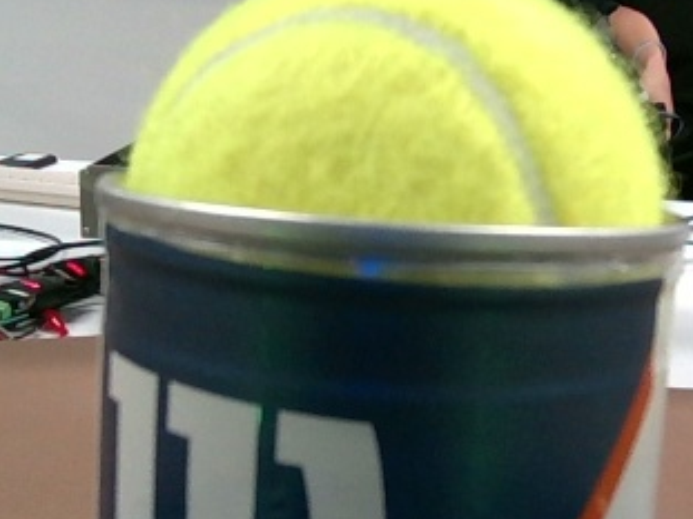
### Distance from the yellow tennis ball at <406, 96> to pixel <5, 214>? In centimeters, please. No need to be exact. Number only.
93

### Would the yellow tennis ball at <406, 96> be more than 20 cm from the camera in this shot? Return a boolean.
false

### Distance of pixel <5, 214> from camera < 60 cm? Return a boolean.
false

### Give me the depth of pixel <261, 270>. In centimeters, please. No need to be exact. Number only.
8

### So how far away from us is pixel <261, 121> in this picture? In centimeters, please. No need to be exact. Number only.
9

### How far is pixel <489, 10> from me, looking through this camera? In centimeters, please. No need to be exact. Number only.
9

